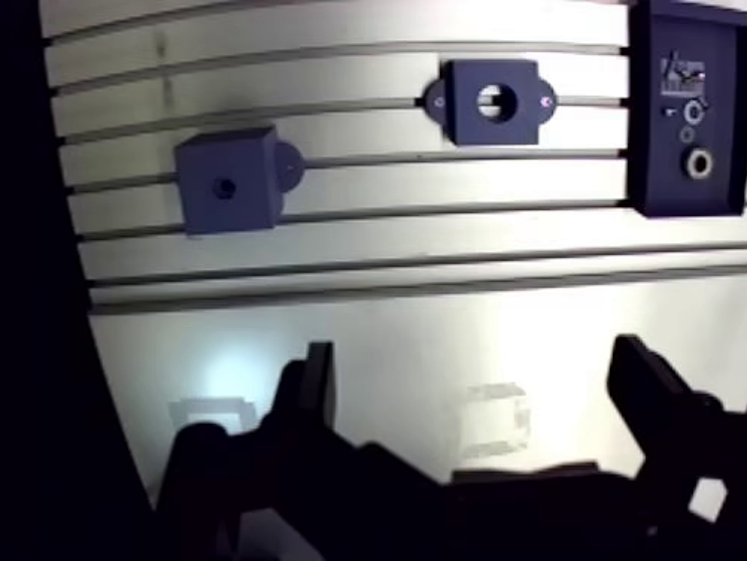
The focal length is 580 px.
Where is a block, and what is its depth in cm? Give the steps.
Location: (246, 163)
Edges: (235, 131), (246, 230)
Span in pixels = √((246 − 235)² + (230 − 131)²) = 100 px
Physical span ≈ 8.1 cm
Distance = focal length × physical span ÷ span in pixels = 580 × 8.1 ÷ 100 = 47.0 cm
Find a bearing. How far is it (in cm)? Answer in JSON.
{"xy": [701, 161], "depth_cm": 49.7}
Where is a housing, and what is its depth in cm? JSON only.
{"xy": [461, 118], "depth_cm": 46.5}
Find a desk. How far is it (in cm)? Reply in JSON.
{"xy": [416, 299], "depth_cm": 54.4}
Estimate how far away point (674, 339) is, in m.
0.58
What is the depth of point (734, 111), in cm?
47.9
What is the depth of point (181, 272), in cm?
53.8
